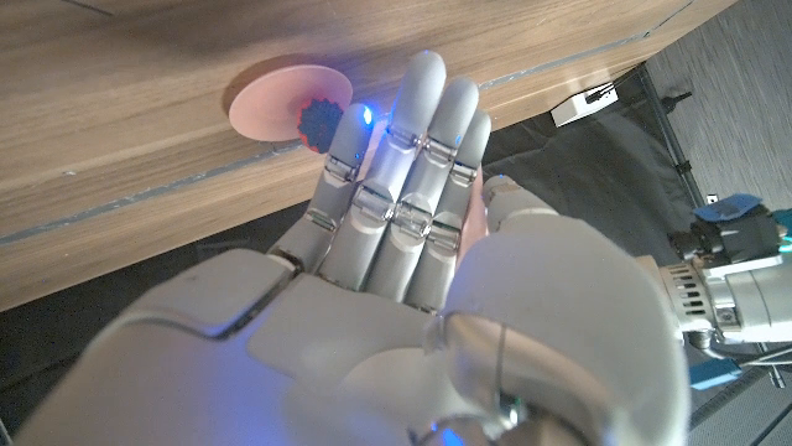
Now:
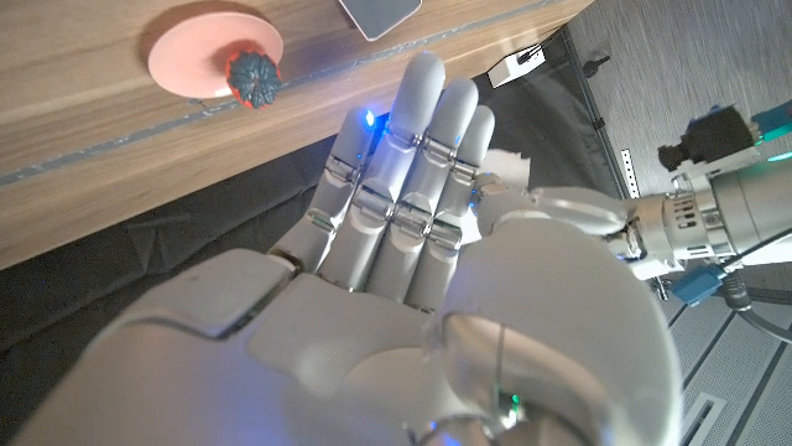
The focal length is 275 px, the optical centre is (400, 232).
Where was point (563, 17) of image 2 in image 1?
[641, 56]
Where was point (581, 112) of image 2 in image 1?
[660, 153]
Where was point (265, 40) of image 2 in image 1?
[336, 88]
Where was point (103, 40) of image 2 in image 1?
[193, 93]
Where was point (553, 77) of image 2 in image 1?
[627, 116]
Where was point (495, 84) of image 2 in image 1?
[559, 123]
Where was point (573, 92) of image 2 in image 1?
[651, 132]
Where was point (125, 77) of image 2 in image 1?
[209, 123]
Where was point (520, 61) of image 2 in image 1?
[589, 100]
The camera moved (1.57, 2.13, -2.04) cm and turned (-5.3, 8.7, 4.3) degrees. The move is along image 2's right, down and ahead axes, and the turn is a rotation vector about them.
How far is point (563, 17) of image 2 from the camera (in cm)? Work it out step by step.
Match in image 1: (641, 56)
Lens distortion: small, but non-square pixels can throw off triangulation
Estimated depth ≈ 61.4 cm
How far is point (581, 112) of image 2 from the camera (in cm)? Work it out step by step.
Match in image 1: (660, 153)
Lens distortion: small, but non-square pixels can throw off triangulation
Estimated depth ≈ 84.6 cm
